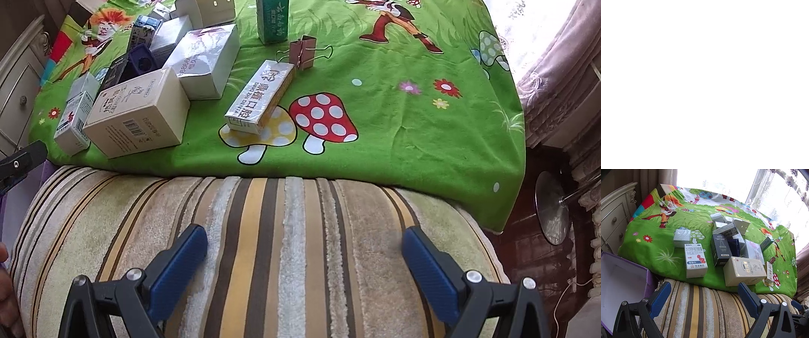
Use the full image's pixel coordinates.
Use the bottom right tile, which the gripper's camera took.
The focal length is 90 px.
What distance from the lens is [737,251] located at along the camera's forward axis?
219 millimetres

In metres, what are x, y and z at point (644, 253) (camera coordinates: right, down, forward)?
(-0.161, -0.002, 0.188)

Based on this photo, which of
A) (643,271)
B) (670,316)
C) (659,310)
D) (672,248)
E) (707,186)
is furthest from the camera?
(707,186)

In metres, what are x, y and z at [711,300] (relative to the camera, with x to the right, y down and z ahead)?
(0.012, 0.085, 0.138)

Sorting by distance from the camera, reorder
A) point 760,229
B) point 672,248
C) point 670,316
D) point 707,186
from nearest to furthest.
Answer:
point 670,316, point 672,248, point 760,229, point 707,186

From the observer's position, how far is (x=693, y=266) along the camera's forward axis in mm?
155

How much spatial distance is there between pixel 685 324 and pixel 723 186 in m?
0.765

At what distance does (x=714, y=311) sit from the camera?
0.378 feet

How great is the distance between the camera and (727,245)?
215 millimetres

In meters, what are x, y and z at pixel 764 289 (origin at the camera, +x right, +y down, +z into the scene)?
(0.174, 0.103, 0.189)

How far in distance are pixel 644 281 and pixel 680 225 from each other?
0.739 ft

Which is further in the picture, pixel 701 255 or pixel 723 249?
pixel 723 249

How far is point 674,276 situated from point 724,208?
0.519 meters

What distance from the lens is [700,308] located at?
0.118m

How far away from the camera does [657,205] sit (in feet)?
1.022

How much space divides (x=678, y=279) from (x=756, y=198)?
0.753 metres

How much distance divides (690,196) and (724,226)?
43.6cm

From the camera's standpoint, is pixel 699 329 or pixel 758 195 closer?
pixel 699 329

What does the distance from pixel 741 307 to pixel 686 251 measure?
0.527ft

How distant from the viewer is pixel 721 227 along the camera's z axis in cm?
25.0

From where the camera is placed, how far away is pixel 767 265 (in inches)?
9.39

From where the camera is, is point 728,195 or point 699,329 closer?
point 699,329

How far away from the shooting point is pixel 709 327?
88 millimetres
